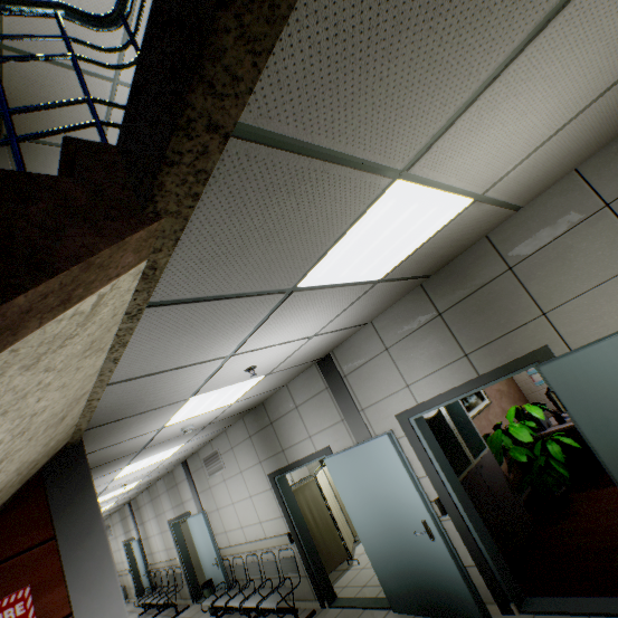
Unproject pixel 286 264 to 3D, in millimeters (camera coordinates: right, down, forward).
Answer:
(-124, -250, 2013)

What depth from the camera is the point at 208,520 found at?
26.3 feet

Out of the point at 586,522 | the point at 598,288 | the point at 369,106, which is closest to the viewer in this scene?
the point at 369,106

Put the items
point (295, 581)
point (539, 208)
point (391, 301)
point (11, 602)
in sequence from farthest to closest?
point (295, 581) → point (391, 301) → point (539, 208) → point (11, 602)

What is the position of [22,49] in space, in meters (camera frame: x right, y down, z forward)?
(-2.75, -2.50, 3.52)

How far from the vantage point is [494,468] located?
4.85 m

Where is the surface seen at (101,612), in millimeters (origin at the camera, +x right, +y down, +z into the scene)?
(-1443, 2115, 2495)

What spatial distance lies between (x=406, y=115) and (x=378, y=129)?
0.12 metres

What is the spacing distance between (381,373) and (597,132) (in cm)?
301

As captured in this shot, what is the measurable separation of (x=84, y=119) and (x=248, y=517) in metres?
7.11

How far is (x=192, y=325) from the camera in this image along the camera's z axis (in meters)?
2.17

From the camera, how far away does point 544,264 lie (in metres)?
3.03

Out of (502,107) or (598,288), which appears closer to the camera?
(502,107)

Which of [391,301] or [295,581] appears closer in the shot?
[391,301]

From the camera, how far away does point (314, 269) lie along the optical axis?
7.39ft

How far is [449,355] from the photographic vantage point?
3.73 meters

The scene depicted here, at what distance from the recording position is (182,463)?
9.00m

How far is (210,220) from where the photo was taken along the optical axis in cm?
140

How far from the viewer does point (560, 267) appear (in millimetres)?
2956

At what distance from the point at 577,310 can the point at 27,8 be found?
3.82 metres

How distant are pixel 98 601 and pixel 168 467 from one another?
657cm

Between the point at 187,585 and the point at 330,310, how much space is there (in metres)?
10.7
